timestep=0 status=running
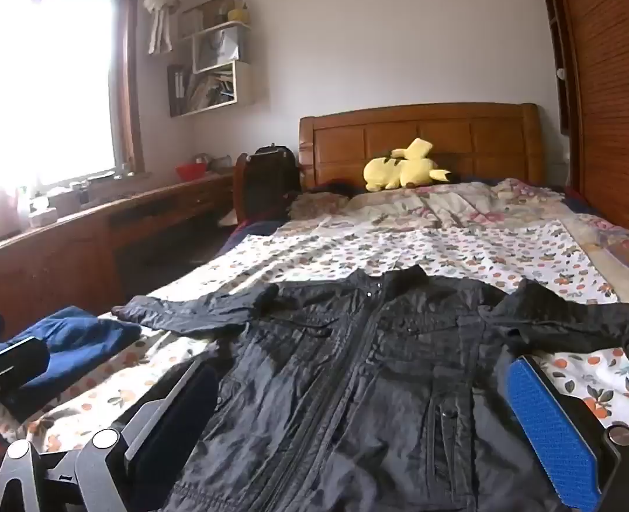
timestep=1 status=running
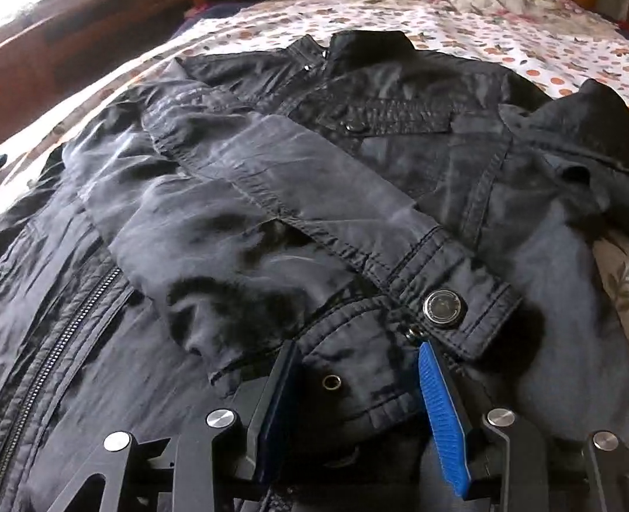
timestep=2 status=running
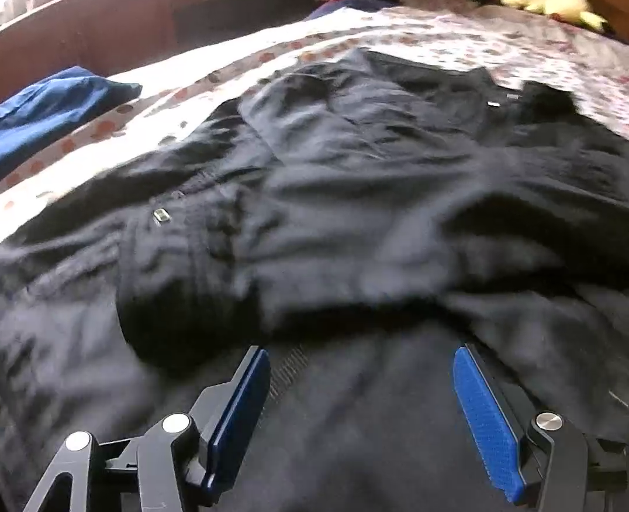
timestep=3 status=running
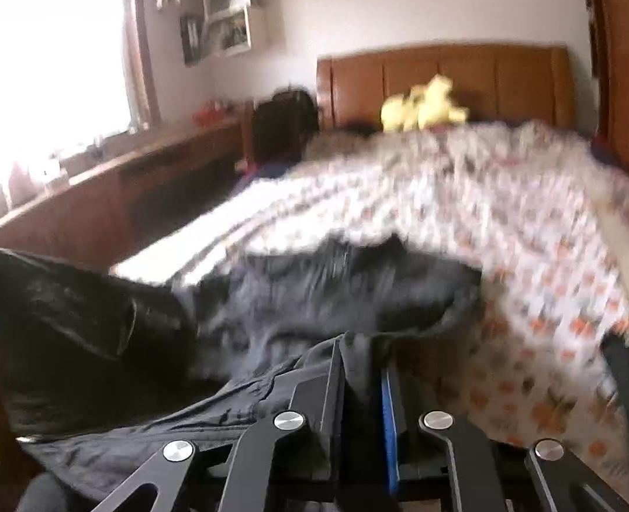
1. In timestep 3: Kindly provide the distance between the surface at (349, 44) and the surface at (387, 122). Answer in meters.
It comes to 0.66 m.
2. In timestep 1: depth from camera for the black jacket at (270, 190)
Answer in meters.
Its depth is about 0.20 m.
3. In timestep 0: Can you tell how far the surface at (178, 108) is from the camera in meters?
Roughly 2.30 m from the viewpoint.
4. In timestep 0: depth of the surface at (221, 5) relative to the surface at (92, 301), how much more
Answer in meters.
About 0.82 m further away.
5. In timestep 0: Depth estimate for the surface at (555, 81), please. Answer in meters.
Maybe 1.69 m.
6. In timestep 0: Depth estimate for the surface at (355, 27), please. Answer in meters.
The surface at (355, 27) sits about 2.00 m away.
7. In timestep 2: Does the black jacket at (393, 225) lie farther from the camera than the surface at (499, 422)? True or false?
True.
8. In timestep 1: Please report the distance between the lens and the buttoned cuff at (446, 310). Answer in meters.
0.14 m or so.
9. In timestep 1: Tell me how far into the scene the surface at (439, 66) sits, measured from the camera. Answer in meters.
The camera is 0.36 m from the surface at (439, 66).
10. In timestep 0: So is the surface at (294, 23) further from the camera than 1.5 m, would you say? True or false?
True.
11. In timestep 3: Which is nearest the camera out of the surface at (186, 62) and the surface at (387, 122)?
The surface at (387, 122) is closest.
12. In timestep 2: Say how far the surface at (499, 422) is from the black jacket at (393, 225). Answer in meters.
approx 0.15 m
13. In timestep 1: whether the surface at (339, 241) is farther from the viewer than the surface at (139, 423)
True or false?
True.
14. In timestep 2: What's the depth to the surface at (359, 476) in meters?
Around 0.12 m.
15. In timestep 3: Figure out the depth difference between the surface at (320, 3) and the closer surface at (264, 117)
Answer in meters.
Roughly 0.31 m.
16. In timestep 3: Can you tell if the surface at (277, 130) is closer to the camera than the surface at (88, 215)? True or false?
False.
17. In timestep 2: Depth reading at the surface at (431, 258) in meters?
I'd estimate 0.19 m.
